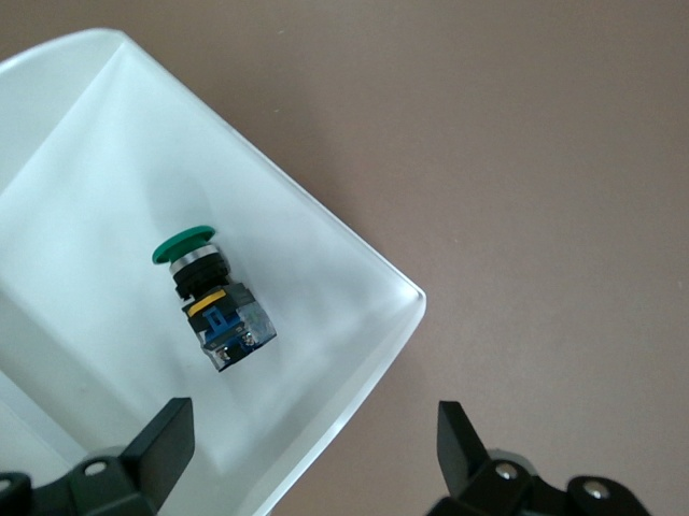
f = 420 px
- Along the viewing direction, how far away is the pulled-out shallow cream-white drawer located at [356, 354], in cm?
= 25.6
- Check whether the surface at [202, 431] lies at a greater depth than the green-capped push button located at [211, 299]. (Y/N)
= Y
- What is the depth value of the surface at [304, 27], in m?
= 0.325
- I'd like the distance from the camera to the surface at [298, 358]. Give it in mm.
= 263
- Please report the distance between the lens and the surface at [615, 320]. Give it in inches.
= 12.1
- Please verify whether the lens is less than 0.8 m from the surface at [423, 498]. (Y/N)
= Y
